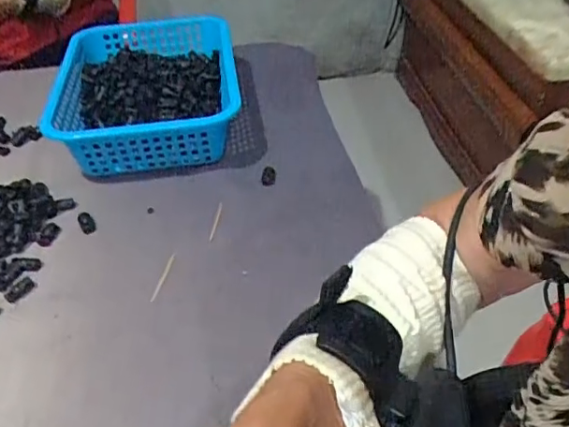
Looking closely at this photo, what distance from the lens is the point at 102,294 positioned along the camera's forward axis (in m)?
0.52

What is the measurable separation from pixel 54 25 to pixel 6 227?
0.59 m

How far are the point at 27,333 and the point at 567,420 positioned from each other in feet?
1.40

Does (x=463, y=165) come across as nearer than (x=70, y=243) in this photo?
No

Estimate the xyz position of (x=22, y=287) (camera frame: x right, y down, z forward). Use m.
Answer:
(-0.248, 0.071, 0.523)

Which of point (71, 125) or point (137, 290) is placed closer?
point (137, 290)

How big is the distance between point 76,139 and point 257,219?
0.709 ft

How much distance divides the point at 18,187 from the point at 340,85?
157.9cm

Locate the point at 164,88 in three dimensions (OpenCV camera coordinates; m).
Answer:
(-0.154, -0.160, 0.707)

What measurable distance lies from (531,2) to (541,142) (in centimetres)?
92.4

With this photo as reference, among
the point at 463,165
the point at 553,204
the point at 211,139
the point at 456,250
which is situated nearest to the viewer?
the point at 553,204

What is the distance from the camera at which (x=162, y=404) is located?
0.44 m

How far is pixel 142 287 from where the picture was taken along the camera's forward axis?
526 mm

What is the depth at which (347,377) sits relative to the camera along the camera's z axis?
0.22m

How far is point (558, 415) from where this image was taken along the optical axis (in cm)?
29.8

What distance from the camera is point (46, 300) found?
0.52 m

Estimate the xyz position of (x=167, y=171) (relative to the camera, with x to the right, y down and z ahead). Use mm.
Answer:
(-138, -49, 654)

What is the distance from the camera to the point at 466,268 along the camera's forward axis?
0.981ft

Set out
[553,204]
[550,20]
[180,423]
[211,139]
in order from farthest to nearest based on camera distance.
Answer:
[550,20] > [211,139] > [180,423] > [553,204]

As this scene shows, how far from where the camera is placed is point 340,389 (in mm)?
212

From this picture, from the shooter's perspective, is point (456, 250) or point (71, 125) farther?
point (71, 125)

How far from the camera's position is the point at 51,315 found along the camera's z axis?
1.648ft

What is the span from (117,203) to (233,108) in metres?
0.17
